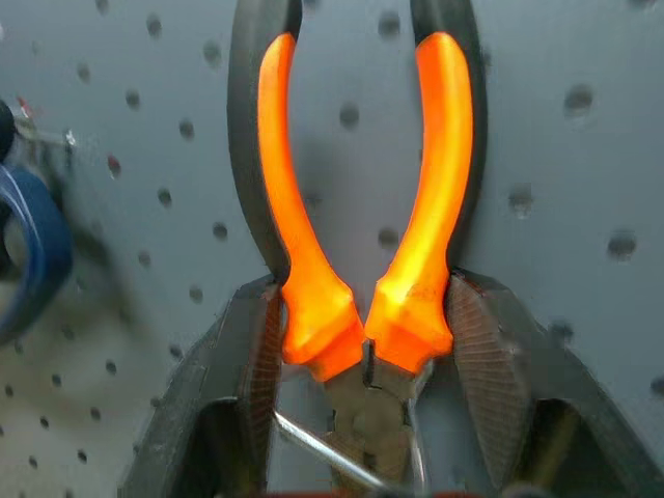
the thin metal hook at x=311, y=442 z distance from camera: 0.103 meters.
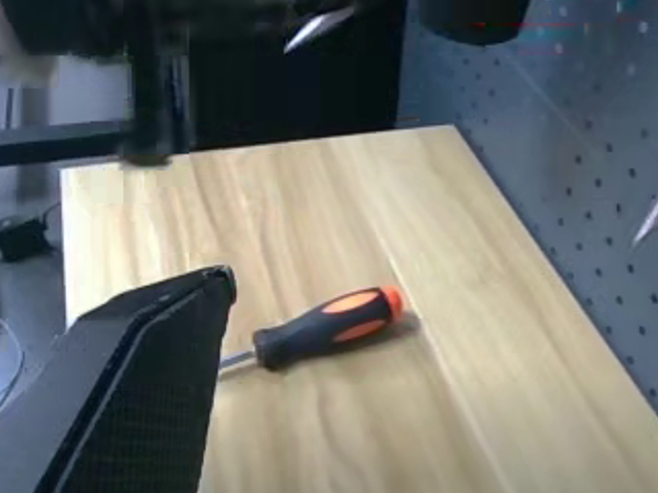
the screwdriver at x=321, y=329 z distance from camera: 0.444 meters.
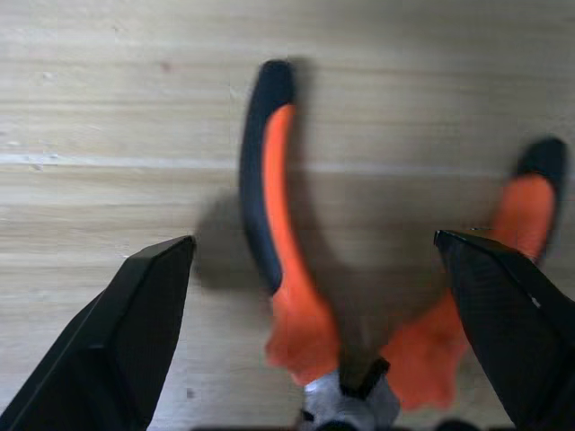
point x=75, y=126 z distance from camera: 0.114 meters.
